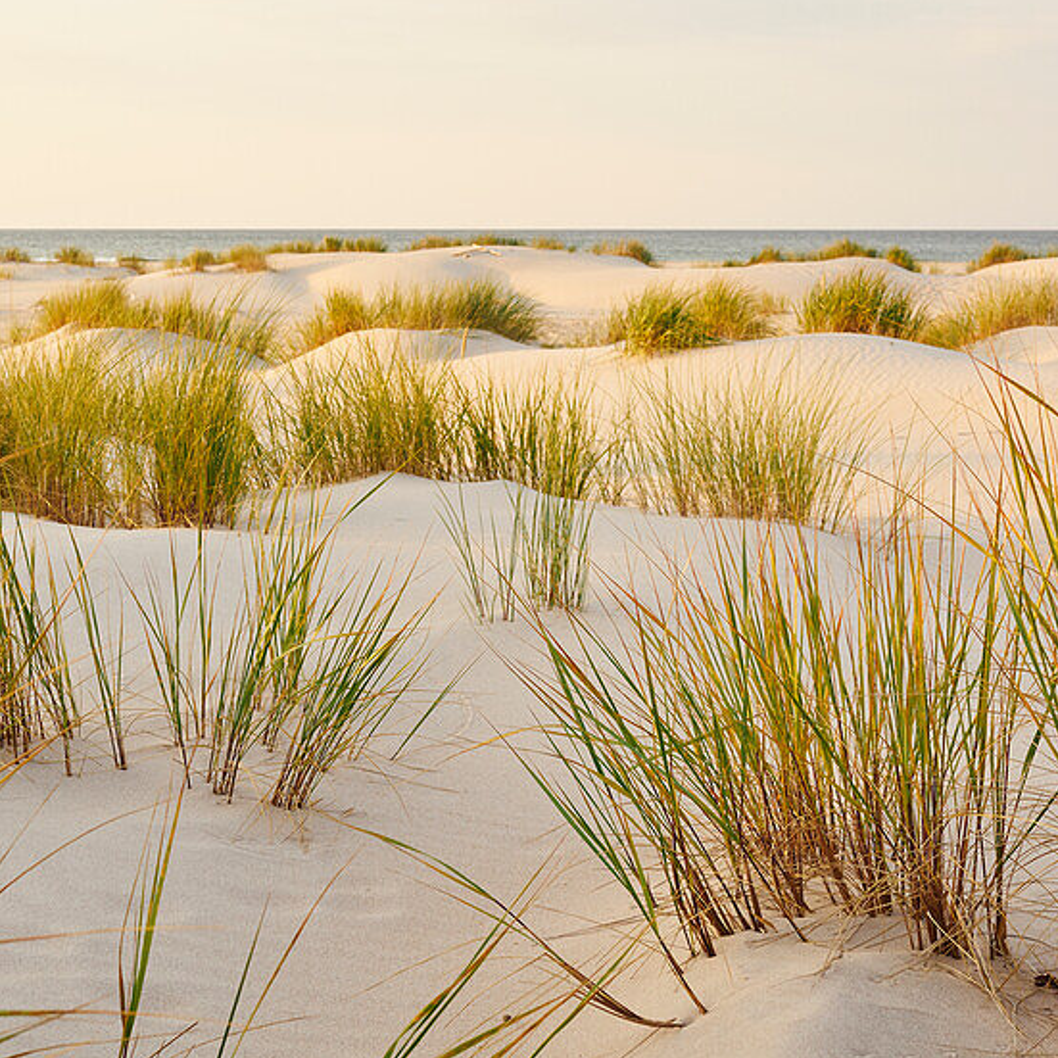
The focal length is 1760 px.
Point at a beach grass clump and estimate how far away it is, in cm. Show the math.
Position in the image: (793, 744)
Edge pixels: (550, 722), (1018, 761)
Span in the image = sqrt((1018 - 550)^2 + (761 - 722)^2) = 470 px
Actual span: about 85.0 cm
Distance from the camera = focal length * actual span / span in the image = 1760 * 85.0 / 470 = 318.3 cm
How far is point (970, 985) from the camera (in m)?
3.08
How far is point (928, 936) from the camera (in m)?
3.13
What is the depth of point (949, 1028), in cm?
302.1
